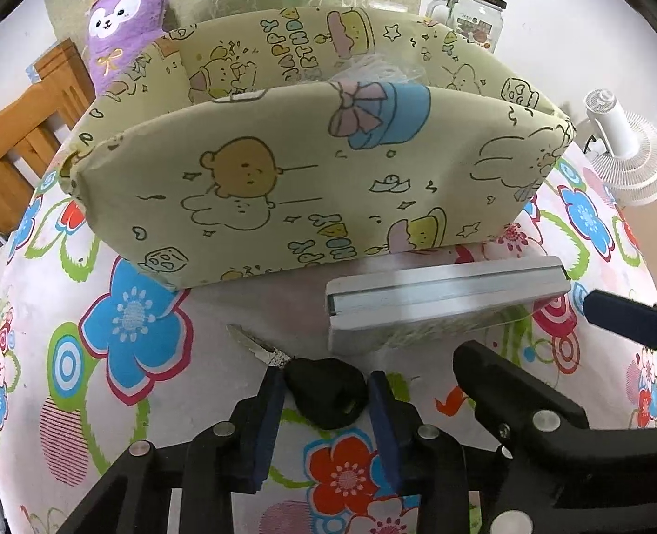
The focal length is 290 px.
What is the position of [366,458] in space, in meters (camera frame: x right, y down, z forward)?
(0.018, 0.084, 0.106)

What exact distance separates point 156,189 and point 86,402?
0.457 ft

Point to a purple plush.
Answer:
(125, 28)

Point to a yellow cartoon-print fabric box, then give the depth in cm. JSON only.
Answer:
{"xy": [310, 182], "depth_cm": 8.6}

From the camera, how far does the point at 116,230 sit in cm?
8.0

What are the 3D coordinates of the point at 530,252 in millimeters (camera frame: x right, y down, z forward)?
(138, -15, 161)

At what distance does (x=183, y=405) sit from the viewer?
4.47 inches

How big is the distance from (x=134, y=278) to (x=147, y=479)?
0.429ft

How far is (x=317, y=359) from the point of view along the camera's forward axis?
4.99 inches

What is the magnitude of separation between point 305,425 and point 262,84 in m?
0.22

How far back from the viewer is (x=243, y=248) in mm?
113

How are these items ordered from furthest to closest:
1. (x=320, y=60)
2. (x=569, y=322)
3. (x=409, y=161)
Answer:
1. (x=320, y=60)
2. (x=569, y=322)
3. (x=409, y=161)

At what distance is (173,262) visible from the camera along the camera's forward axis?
0.11 meters

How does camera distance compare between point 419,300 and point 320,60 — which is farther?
point 320,60

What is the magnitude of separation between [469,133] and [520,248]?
12.3 centimetres

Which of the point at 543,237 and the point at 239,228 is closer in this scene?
the point at 239,228

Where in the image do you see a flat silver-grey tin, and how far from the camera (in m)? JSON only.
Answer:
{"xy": [441, 302], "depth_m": 0.098}

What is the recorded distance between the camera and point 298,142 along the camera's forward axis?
0.232ft

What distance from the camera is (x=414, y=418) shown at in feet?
0.26

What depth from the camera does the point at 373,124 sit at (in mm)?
70
